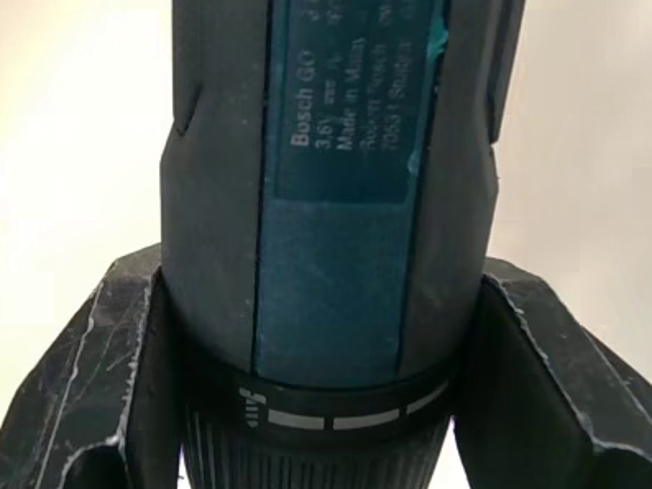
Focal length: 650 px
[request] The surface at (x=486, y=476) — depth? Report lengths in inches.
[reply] I'd estimate 3.1 inches.
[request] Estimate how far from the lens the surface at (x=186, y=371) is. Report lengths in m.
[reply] Estimated at 0.076 meters.
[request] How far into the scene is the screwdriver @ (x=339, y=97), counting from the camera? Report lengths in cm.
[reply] 5.8 centimeters or so.
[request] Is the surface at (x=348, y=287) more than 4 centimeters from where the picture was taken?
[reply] Yes.
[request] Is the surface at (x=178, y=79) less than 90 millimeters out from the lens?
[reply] Yes.
